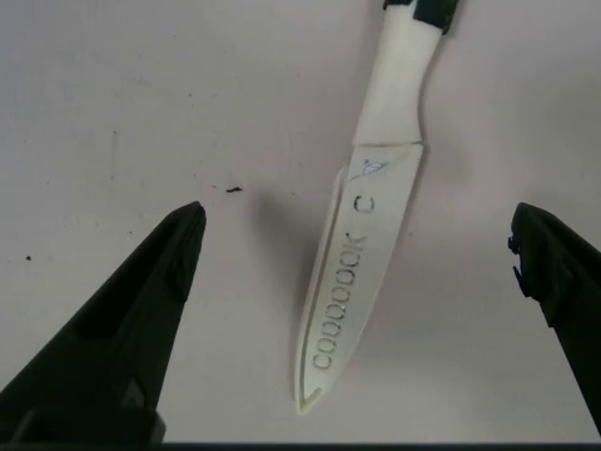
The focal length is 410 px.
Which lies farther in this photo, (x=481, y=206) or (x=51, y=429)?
(x=481, y=206)

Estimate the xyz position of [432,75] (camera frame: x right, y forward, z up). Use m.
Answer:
(0.041, 0.122, 0.046)

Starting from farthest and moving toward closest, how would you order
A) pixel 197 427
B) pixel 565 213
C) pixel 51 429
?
pixel 197 427 → pixel 565 213 → pixel 51 429

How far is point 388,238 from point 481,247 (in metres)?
0.032

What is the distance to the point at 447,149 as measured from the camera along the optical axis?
0.127 m

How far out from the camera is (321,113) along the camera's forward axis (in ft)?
0.427

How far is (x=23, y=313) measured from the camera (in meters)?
0.172

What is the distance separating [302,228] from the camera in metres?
0.142

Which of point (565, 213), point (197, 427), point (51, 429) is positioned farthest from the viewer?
point (197, 427)

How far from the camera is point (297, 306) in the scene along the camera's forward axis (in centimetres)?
15.0

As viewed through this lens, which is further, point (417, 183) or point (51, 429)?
point (417, 183)

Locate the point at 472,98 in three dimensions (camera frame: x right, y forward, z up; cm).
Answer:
(5.3, 12.1, 3.9)

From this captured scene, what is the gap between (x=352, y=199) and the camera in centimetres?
12.9

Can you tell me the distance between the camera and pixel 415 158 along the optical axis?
0.407ft

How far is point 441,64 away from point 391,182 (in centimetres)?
3.9

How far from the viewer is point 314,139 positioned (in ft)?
0.437

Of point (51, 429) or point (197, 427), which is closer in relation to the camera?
point (51, 429)

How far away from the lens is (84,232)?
0.517ft

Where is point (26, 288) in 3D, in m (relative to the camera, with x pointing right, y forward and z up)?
(-0.107, 0.169, -0.025)

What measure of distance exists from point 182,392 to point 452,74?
0.155m

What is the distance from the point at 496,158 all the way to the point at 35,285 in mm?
176

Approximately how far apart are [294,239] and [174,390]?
8.3 cm

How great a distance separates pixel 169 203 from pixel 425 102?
0.093m
